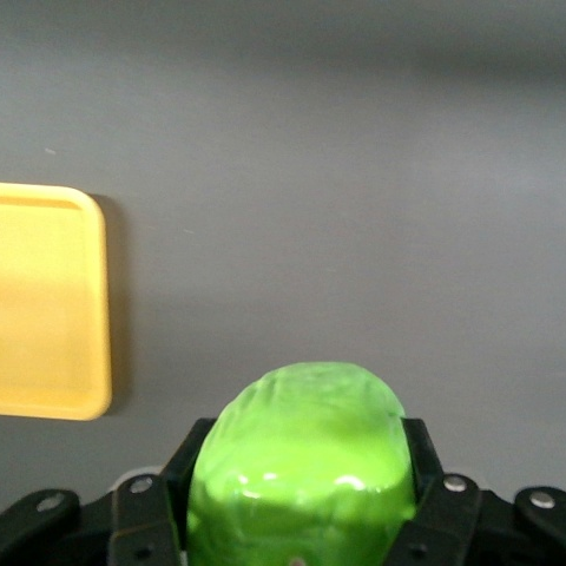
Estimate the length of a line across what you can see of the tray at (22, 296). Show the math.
True size: about 26.5 cm
Edges: (30, 185), (30, 415)
Size in the image = 415 - 185 = 230 px
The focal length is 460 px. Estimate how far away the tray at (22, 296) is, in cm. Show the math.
Depth = focal length * true size / size in the image = 460 * 26.5 / 230 = 53.0 cm
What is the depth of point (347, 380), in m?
0.17
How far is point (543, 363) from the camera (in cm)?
52.4
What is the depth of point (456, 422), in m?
0.54
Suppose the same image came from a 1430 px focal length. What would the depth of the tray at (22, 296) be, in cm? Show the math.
Depth = focal length * true size / size in the image = 1430 * 26.5 / 230 = 164.8 cm
